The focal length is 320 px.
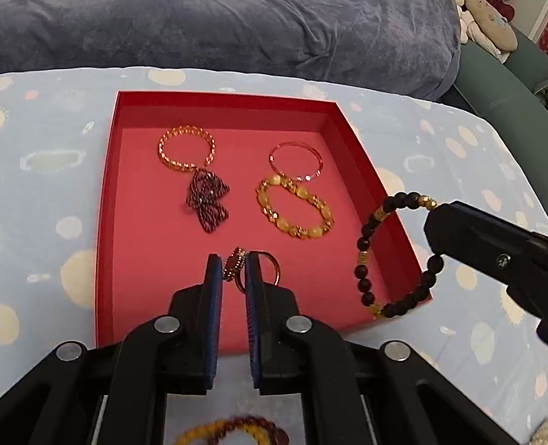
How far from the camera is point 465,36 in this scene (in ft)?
3.705

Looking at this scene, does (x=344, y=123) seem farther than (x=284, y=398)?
Yes

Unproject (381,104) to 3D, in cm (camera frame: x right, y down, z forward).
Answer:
(17.7, -18.3, 47.3)

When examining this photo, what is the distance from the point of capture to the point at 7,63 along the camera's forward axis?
530mm

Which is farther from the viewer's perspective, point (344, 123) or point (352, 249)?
point (344, 123)

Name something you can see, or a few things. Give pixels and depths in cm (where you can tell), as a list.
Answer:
- thin pink bangle (295, 161)
- yellow stone bracelet (294, 213)
- amber bead bracelet (187, 149)
- black bead bracelet (363, 247)
- dark red bead strand (207, 200)
- red tray (336, 125): 34.9 cm

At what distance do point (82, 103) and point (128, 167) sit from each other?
123 mm

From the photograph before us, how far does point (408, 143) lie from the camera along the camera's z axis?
43.3cm

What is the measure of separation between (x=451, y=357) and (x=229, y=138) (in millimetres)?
329

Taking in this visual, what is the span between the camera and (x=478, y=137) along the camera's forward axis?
53.6 centimetres

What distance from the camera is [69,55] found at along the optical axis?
598mm

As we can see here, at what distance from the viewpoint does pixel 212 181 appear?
288mm

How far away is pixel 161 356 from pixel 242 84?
394 millimetres

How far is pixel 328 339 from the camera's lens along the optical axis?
7.8 cm

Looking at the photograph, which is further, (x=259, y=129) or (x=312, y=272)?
(x=259, y=129)

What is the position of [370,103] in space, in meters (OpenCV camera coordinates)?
(0.156, -0.181, 0.464)

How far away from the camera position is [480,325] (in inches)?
11.53

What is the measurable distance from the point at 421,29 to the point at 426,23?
6.5cm
